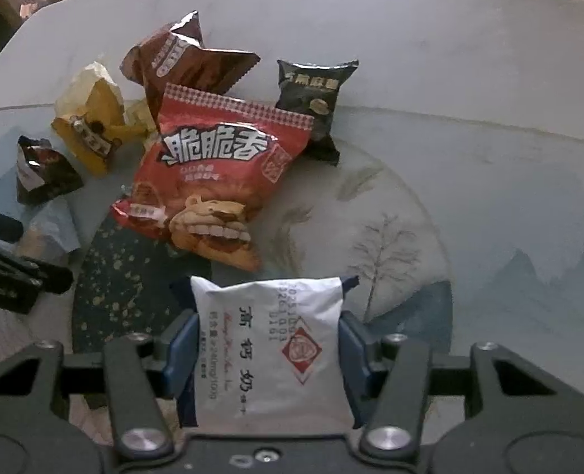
Depth to the spot at pixel <401, 110>, please. Report lengths in centimetres. 27.1 cm
Which one is more in the foreground, the spot at pixel <53, 187> or the spot at pixel <242, 344>? the spot at pixel <242, 344>
How far from the camera would you say the spot at pixel <337, 6> is? Report lengths in centimetres. 31.9 cm
Depth to the spot at pixel <98, 73>, please. Report lengths in centimetres. 27.4 cm
need distance the spot at pixel <242, 344> to the spot at pixel <98, 73>
Report lengths in centimetres. 24.6 cm
